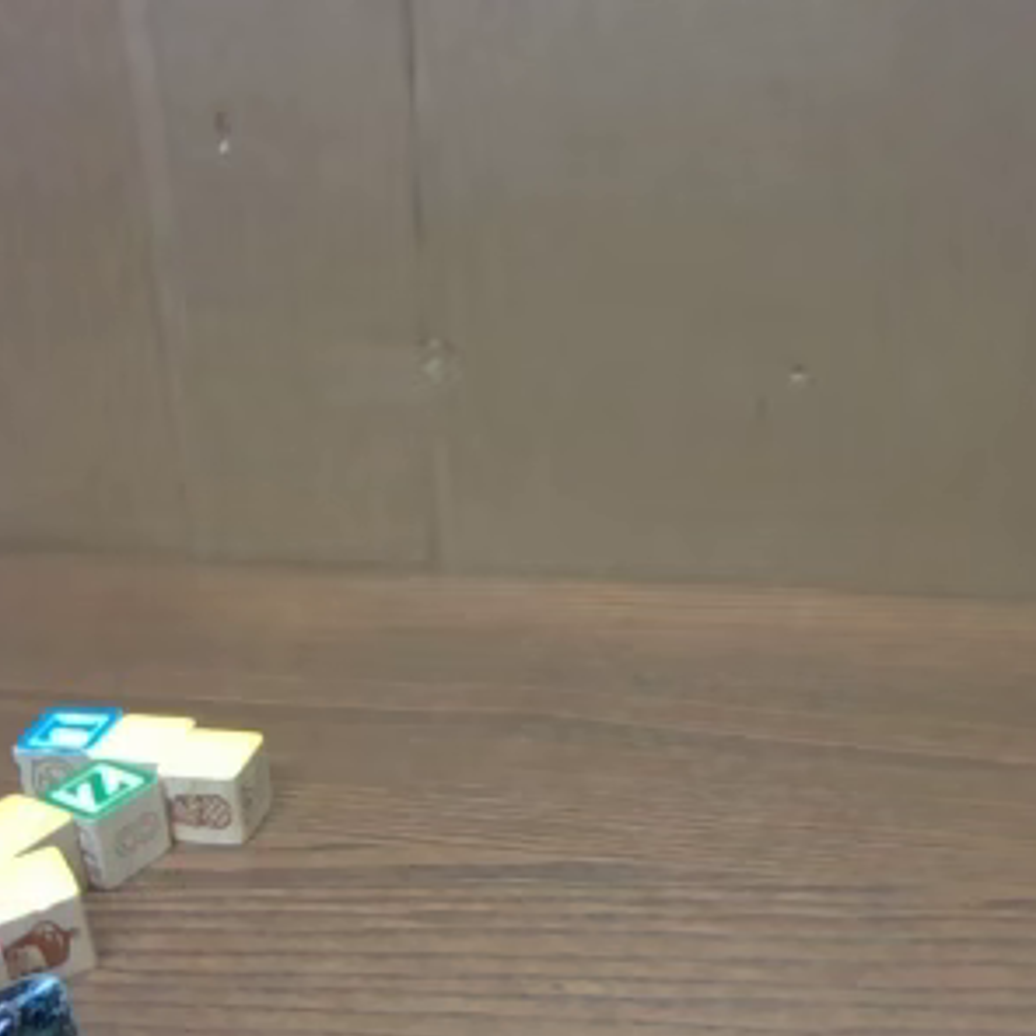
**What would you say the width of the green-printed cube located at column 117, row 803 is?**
0.030 m.

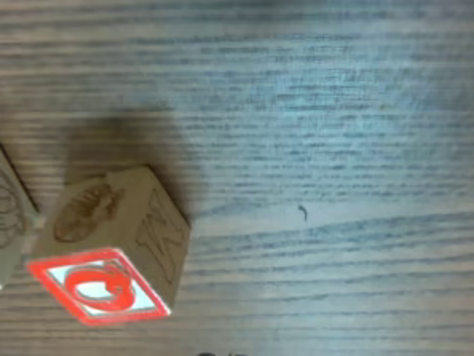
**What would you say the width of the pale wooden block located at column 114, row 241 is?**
0.044 m.

